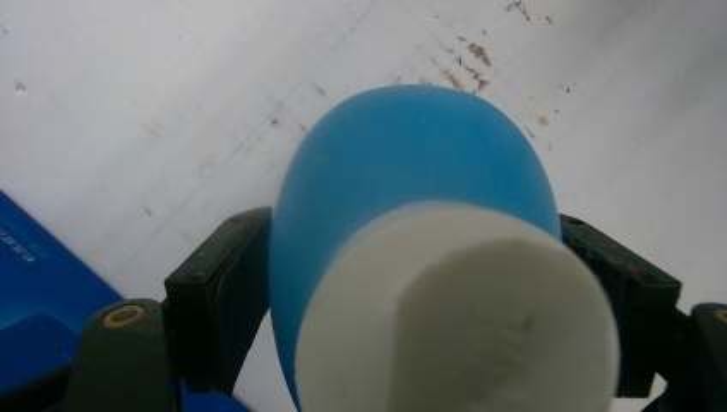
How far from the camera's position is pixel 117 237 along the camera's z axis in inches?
8.89

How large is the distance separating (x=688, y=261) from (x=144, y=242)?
335mm

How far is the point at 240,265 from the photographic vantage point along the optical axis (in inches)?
3.10

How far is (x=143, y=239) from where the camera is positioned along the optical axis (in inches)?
8.89

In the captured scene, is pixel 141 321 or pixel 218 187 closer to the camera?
pixel 141 321

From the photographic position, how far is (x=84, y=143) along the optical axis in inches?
8.65

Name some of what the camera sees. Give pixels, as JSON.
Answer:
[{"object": "white cap", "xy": [460, 313]}]

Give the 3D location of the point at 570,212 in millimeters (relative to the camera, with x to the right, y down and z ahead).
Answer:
(126, 3, 226)

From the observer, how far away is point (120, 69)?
0.21 metres

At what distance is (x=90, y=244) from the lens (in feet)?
0.74

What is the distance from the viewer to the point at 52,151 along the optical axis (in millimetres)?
220

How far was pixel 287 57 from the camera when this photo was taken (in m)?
0.21

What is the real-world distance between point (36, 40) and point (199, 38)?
94 mm

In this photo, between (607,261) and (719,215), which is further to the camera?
(719,215)

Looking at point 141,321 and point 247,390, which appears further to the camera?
point 247,390

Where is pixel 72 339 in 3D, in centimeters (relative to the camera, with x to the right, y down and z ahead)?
(-14.3, 6.5, 18.1)

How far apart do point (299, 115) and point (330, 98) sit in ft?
0.07

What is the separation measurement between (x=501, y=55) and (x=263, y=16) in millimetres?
139
